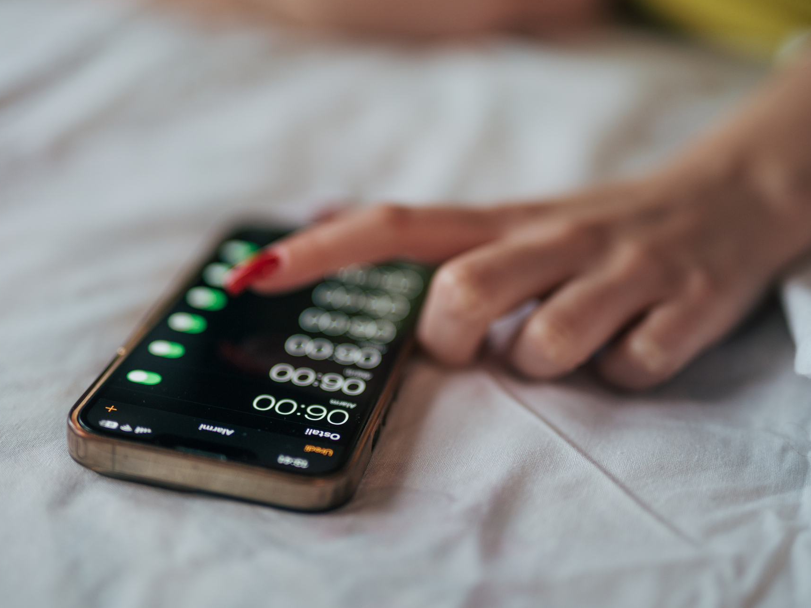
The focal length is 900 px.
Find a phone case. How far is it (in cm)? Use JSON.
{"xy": [217, 468], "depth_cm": 22.1}
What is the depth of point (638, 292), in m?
0.28
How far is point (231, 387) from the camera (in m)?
0.25
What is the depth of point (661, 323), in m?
0.27
